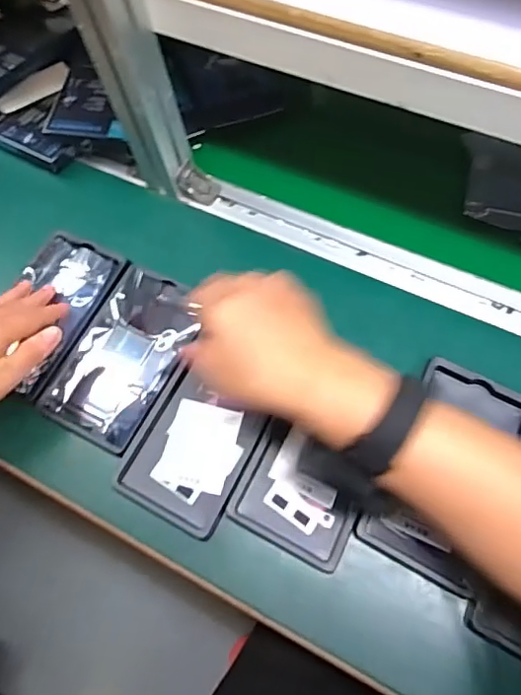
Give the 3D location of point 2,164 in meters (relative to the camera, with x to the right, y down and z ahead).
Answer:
(-0.288, -0.208, 0.611)

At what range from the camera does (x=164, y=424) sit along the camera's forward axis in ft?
1.594

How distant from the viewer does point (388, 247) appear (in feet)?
1.766

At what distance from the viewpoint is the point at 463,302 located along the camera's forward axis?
51.4cm

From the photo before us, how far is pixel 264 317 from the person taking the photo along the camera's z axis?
363 mm

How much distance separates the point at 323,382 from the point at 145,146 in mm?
300

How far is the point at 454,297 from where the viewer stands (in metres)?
0.516

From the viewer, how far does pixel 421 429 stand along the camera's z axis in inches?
13.07

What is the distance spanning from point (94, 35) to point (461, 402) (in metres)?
0.414

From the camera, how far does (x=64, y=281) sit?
0.539 metres

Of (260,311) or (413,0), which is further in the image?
(413,0)

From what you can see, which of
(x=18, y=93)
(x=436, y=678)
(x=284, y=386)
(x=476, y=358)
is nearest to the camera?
(x=284, y=386)

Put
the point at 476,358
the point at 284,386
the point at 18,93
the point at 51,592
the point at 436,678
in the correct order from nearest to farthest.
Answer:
the point at 284,386
the point at 436,678
the point at 476,358
the point at 18,93
the point at 51,592

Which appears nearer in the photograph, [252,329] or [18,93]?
[252,329]

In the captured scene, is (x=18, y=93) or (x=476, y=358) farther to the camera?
(x=18, y=93)

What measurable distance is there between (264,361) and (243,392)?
2.7cm

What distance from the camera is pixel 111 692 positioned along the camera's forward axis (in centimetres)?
111.7

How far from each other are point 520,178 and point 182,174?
0.344 meters

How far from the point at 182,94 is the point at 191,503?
0.447m

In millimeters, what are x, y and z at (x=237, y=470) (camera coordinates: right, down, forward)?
(-18, 95, 462)

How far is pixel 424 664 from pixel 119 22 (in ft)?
1.714

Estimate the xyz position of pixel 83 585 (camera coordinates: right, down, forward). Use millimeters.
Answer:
(-346, 457, 1165)

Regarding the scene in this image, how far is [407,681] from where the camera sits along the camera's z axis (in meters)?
0.436
